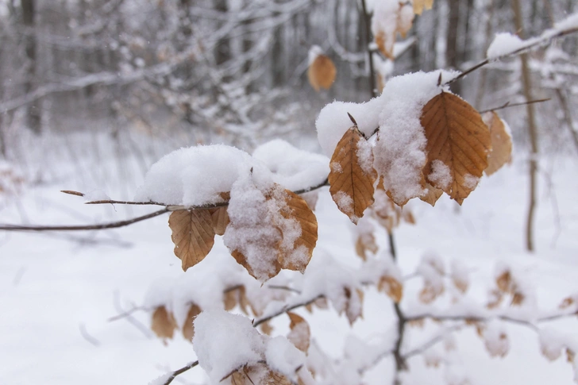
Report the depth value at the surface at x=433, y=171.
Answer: Approximately 20.9 cm.
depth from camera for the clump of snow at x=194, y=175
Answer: Approximately 22.5 cm.
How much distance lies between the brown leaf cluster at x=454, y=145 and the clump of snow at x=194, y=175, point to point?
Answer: Approximately 15.2 cm.
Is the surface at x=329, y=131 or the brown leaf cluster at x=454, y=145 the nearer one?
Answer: The brown leaf cluster at x=454, y=145.
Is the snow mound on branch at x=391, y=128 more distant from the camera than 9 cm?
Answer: Yes.
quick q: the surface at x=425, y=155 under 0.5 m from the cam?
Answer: Yes.
